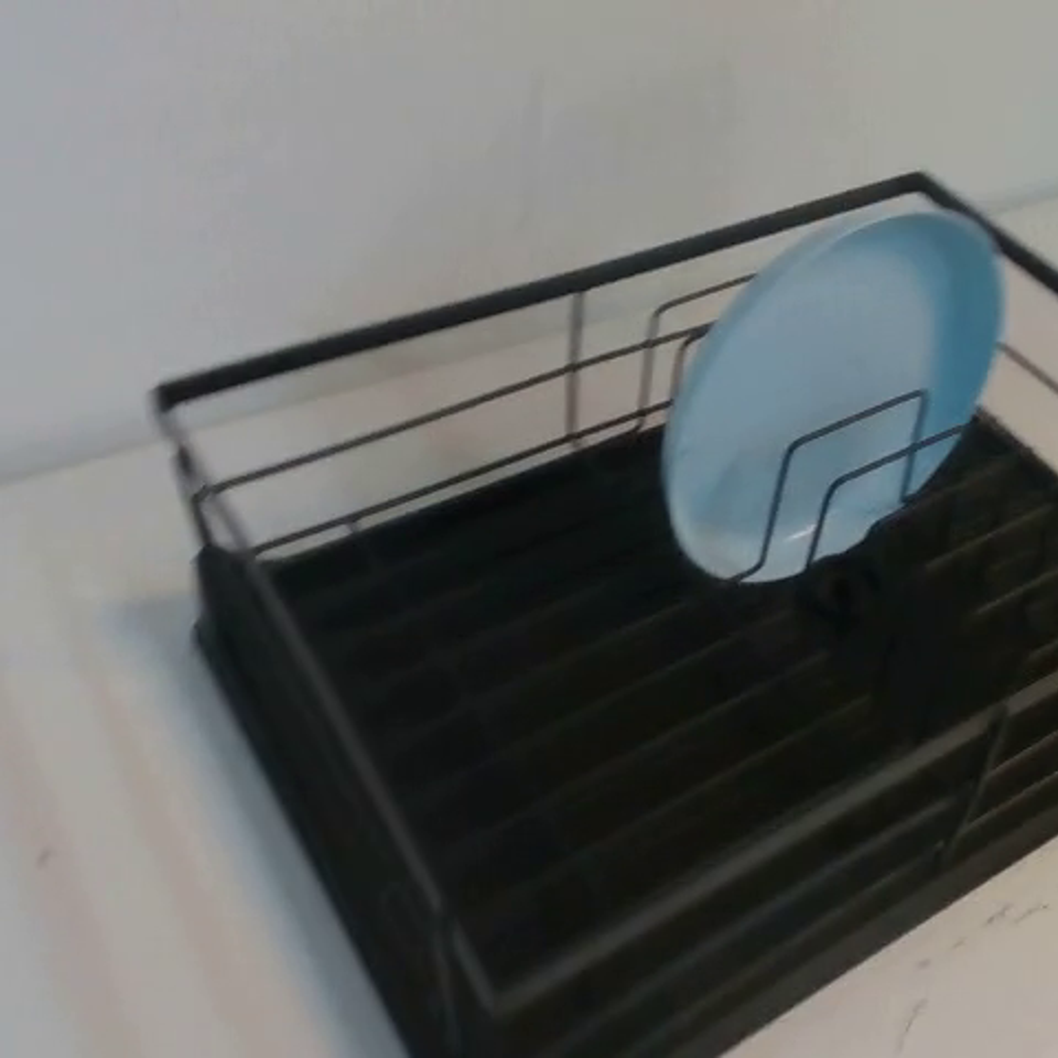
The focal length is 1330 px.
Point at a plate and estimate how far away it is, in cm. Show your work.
Pixel: (827, 397)
Edge pixels: (677, 542), (986, 233)
Span in pixels = sqrt((986 - 677)^2 + (542 - 233)^2) = 437 px
Real span: about 17.8 cm
Distance from the camera = focal length * real span / span in pixels = 1330 * 17.8 / 437 = 54.2 cm
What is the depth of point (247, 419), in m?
0.709
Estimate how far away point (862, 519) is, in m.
0.629
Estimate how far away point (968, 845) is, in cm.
52.3
